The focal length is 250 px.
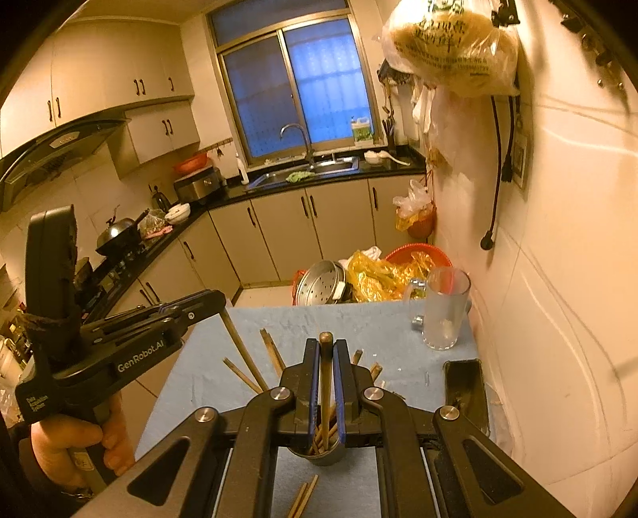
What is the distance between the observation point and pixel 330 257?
1662mm

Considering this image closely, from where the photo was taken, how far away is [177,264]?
4.124 feet

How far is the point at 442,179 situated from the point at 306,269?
3.667 ft

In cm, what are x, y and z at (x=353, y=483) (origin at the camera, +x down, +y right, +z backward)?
(30.9, 4.7, -27.9)

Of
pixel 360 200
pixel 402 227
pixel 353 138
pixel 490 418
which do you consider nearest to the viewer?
pixel 490 418

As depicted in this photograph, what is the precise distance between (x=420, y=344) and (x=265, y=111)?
202.9 cm

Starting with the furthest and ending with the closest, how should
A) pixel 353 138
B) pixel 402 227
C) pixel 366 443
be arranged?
1. pixel 353 138
2. pixel 402 227
3. pixel 366 443

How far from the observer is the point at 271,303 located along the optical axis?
177.2 cm

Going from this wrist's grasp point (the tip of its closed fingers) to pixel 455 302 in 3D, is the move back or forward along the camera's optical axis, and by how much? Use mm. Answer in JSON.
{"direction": "forward", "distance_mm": 227}

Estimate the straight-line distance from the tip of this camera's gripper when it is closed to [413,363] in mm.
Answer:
366

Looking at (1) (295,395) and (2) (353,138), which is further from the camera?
(2) (353,138)

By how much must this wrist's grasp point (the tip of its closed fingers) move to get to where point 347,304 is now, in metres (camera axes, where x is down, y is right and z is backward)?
(0.020, 0.058, -0.460)

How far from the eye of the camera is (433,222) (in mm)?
1156

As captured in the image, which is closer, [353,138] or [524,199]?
[524,199]

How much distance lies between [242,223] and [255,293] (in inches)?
23.26

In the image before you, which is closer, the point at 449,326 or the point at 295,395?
the point at 295,395

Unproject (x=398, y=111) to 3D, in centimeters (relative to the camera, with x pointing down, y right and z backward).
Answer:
(-113.1, 50.2, -129.3)

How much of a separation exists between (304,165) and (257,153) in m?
0.520

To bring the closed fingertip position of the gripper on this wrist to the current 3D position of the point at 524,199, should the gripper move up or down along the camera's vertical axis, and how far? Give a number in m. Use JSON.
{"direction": "up", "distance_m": 0.197}

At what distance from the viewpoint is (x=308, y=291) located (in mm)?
1008

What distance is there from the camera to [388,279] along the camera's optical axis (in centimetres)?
89.1

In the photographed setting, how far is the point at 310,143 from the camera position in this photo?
69.01 inches

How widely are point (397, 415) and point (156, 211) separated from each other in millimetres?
1765

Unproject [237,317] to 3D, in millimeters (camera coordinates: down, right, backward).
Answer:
(97, -230, -628)

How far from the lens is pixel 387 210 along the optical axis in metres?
1.369

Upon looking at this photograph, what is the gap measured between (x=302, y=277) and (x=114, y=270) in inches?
40.42

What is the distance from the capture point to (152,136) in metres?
1.170
